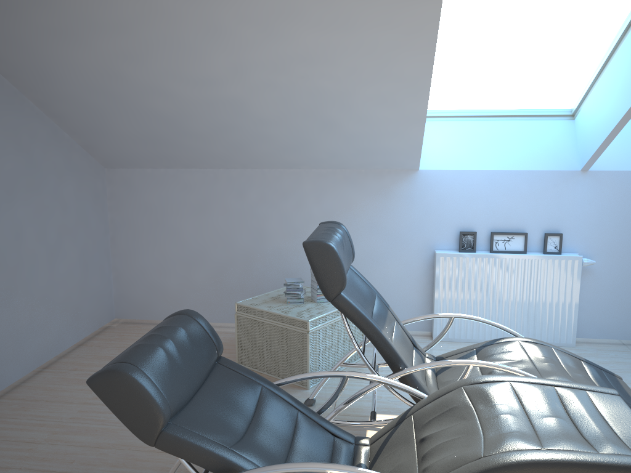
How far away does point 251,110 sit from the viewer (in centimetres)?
397

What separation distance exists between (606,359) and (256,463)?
3530 mm

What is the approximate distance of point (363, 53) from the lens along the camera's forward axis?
10.7ft

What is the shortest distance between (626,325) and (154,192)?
437 cm

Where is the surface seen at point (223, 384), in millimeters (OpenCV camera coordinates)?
(-403, 653, 2408)

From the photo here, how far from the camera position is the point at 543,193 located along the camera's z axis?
4.63m

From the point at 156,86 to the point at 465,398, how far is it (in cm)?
282

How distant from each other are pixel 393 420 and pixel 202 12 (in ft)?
7.74

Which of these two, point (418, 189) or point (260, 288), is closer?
point (418, 189)

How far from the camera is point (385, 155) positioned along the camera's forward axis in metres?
4.52

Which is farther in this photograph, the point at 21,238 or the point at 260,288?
the point at 260,288

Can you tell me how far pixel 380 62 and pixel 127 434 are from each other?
273 centimetres

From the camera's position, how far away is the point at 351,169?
4805 mm

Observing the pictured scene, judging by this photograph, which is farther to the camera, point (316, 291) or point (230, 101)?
point (316, 291)

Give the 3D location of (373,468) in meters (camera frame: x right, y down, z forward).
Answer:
(0.25, 0.99, 2.33)

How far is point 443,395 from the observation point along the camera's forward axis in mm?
2421

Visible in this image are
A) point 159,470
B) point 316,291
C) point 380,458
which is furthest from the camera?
point 316,291

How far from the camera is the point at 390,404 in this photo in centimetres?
366

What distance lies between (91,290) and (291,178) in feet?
6.76

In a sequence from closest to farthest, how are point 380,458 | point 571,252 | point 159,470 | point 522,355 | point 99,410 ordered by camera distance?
point 380,458 → point 159,470 → point 522,355 → point 99,410 → point 571,252

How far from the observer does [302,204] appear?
4920mm

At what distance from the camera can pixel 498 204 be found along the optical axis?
15.4ft

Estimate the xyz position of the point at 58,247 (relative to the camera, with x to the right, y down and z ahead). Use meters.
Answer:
(-2.08, 0.09, 4.42)
